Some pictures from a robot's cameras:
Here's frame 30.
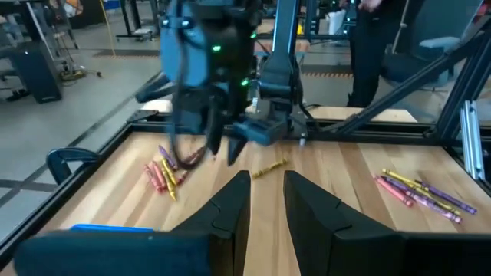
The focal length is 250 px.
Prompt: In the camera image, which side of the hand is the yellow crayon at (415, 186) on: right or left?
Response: right

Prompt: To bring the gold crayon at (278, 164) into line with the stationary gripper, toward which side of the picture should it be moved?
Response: left

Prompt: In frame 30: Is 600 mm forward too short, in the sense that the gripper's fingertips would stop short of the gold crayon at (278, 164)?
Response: no

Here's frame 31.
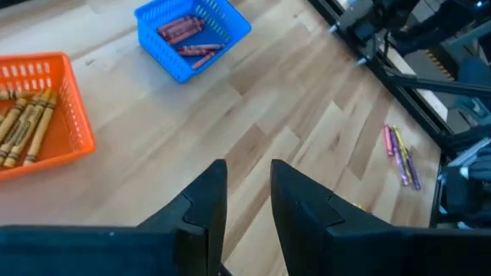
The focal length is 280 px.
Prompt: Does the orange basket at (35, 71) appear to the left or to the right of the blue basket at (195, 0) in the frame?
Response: left

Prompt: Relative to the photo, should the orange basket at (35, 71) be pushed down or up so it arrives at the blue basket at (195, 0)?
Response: up

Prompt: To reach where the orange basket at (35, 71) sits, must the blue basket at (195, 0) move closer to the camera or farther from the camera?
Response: closer

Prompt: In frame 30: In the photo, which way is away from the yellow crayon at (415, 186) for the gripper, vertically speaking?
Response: up

